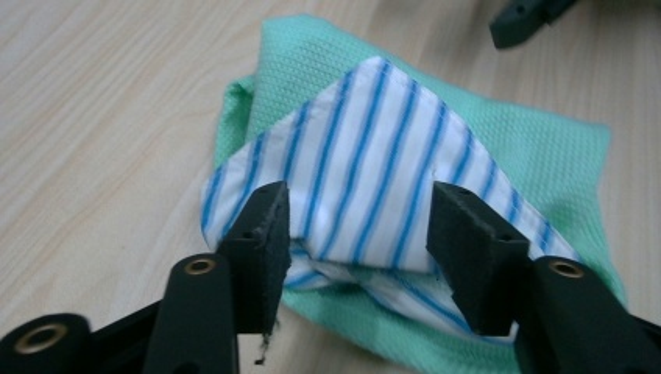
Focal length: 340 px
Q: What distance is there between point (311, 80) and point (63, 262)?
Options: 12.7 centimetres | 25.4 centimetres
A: 12.7 centimetres
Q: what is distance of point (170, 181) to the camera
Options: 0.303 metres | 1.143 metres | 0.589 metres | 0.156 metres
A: 0.156 metres
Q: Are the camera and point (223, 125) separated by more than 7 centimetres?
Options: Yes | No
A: Yes
